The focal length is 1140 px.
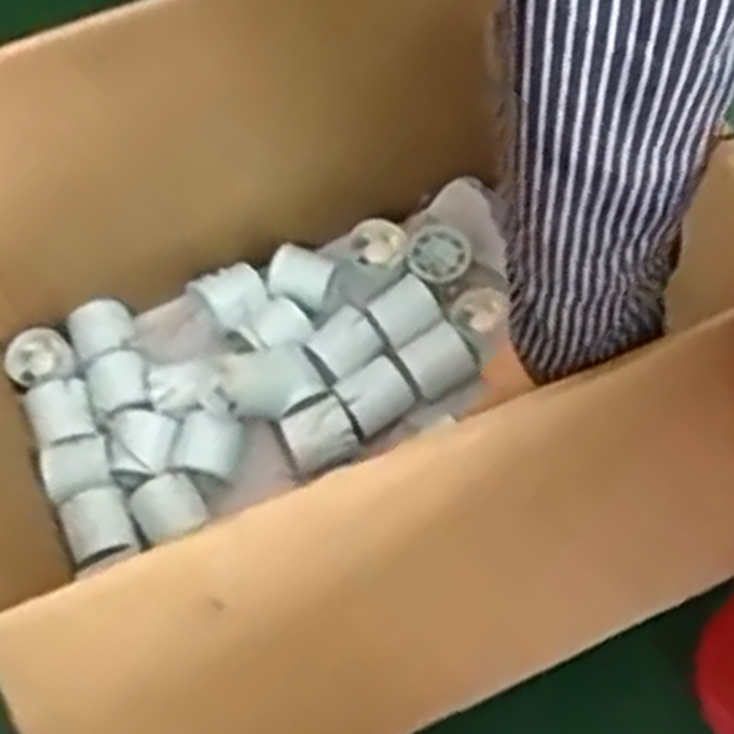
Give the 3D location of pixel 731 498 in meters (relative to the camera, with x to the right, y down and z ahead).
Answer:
(0.207, 0.075, 0.630)

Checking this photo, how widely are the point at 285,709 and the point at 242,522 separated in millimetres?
118

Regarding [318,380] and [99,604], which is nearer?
[99,604]

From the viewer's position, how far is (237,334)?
1.041 meters

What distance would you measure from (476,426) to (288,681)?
0.176m

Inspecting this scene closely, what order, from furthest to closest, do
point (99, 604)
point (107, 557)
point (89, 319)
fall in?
point (89, 319) > point (107, 557) > point (99, 604)

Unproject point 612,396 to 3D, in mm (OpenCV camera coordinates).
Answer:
(136, 17, 626)

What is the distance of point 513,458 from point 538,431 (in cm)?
2.0

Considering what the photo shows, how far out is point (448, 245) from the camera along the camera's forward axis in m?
1.020

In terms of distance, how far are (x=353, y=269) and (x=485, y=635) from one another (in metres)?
0.491

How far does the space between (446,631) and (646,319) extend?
8.11 inches

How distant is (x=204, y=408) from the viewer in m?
0.962

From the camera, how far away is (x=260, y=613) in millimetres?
619

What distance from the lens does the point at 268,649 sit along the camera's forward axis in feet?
2.061

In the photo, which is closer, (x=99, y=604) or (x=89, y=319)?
(x=99, y=604)

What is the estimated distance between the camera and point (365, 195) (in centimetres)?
106.2

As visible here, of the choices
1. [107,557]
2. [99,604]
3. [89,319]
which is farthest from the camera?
[89,319]

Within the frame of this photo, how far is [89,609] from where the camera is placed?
1.977 ft

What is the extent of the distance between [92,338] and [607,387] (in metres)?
0.550

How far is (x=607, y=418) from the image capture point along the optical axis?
62.2cm

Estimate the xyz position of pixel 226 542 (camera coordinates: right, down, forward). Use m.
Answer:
(-0.072, 0.092, 0.605)

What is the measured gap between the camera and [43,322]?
3.330 feet
